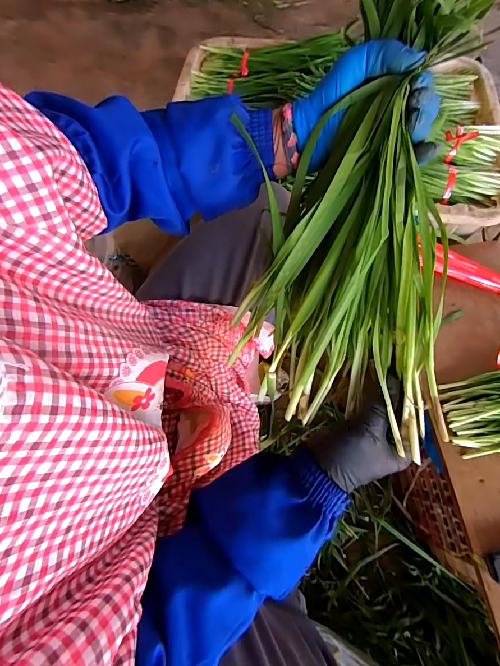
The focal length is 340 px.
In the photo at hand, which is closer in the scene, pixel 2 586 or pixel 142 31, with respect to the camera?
pixel 2 586

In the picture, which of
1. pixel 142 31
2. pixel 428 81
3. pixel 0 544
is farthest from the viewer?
pixel 142 31

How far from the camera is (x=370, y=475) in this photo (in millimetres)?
291

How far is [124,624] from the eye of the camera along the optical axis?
0.209 m

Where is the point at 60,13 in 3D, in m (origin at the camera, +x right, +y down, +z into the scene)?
(-0.842, -1.433, 1.437)

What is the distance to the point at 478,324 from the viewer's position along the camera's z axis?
0.549 meters

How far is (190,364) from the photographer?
44.7cm

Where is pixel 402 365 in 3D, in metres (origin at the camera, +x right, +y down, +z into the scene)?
(0.125, 0.024, 0.273)

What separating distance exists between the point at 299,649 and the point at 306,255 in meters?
0.413

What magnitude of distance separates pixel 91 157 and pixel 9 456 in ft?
0.761

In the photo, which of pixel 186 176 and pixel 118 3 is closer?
pixel 186 176

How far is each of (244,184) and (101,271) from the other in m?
0.149

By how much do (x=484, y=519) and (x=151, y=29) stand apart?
1922mm

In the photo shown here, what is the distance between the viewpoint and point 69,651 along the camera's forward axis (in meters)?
0.184

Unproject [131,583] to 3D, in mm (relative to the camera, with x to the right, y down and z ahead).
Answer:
(-74, 156, 230)

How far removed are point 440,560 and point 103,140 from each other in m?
0.796

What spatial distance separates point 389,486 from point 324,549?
181 mm

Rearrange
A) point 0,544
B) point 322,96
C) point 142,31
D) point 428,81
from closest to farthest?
point 0,544
point 428,81
point 322,96
point 142,31

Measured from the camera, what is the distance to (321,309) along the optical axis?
11.55 inches

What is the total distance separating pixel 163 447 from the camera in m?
0.267

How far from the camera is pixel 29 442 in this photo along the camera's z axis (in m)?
0.158

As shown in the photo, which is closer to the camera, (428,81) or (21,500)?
(21,500)

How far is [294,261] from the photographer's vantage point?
0.285 metres
